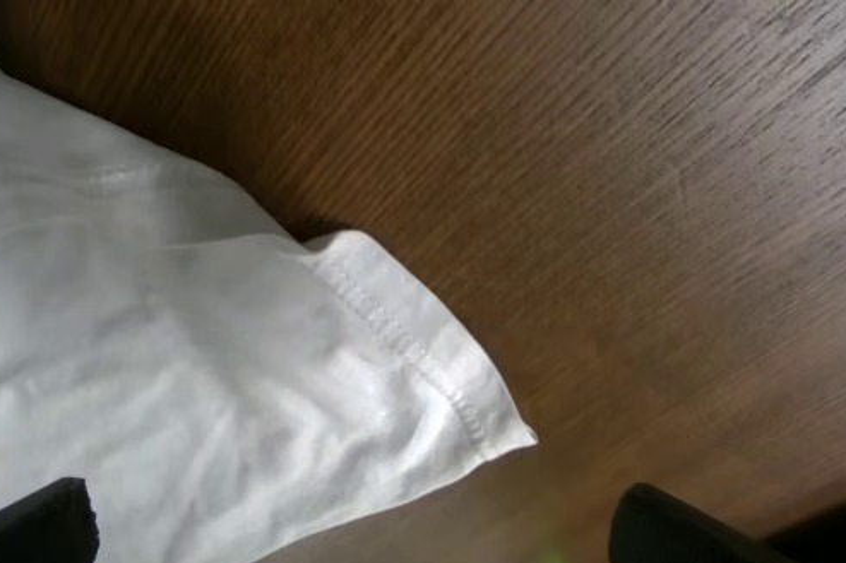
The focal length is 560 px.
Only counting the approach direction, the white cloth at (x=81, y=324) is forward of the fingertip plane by 8.9cm.
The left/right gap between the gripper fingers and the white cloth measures 8.9cm to the left.
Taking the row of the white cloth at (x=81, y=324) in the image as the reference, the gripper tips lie below it.
